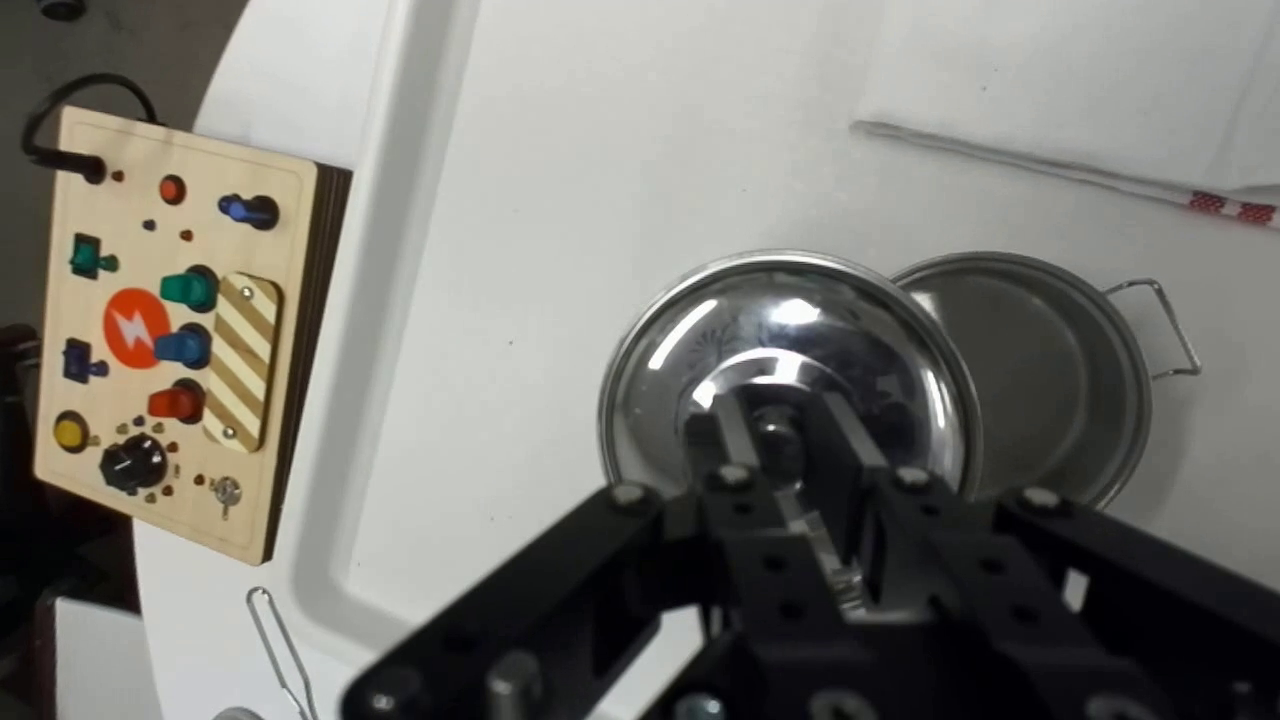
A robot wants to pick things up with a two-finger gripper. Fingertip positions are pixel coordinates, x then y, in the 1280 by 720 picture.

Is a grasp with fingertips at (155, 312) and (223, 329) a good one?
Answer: No

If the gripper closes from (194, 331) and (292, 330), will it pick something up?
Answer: No

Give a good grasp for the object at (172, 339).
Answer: [[142, 341], [235, 349]]

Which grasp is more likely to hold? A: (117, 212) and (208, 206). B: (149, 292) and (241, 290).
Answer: B

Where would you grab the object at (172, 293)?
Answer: [[151, 298], [238, 281]]

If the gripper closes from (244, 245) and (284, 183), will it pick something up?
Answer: Yes

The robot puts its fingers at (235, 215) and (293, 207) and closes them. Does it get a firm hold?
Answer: Yes

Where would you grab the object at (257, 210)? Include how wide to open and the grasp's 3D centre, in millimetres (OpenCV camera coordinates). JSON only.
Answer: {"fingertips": [[214, 215], [315, 208]], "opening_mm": 55, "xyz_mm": [-168, -67, 329]}

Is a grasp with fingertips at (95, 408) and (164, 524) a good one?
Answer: Yes

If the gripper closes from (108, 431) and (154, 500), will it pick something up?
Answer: Yes

